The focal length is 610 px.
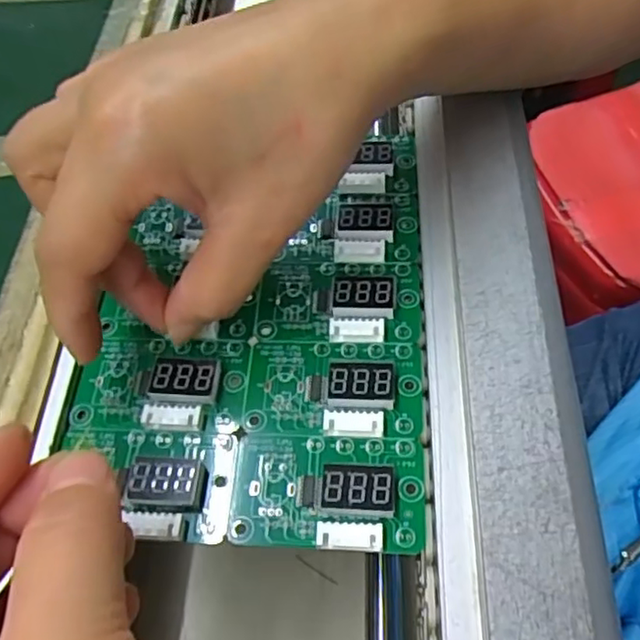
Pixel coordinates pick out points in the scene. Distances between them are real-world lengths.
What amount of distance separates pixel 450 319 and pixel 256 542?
0.103 meters

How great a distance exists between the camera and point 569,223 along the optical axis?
637mm

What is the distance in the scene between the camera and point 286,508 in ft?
0.647

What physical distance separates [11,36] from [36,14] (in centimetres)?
2.0

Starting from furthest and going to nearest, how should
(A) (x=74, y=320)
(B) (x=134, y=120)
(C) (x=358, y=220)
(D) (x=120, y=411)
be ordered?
(C) (x=358, y=220), (D) (x=120, y=411), (A) (x=74, y=320), (B) (x=134, y=120)

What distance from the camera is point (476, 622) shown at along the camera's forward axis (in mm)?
172

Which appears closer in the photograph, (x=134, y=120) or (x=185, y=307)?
(x=134, y=120)

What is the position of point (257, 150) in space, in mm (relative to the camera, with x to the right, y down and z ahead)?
(-18, -48, 172)

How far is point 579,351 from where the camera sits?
1.299 ft

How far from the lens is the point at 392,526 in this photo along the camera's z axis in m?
0.192

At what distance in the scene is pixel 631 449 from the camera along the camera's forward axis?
1.054 ft

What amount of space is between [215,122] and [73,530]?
4.19 inches

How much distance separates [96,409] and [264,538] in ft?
0.255

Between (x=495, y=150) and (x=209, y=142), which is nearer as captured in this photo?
(x=209, y=142)

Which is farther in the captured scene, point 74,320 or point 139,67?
point 74,320

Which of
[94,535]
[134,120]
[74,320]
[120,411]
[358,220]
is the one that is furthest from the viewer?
[358,220]

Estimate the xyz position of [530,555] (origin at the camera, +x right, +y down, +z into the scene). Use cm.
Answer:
(6.0, 6.7, 17.4)

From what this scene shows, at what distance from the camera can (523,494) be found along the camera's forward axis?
18.3cm

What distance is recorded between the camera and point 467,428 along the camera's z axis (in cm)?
19.8

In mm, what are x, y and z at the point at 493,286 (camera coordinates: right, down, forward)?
(63, -12, 222)

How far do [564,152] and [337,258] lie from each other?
0.495 m

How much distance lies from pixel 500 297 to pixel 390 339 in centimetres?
4.2

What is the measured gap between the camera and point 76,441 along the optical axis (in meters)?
0.215
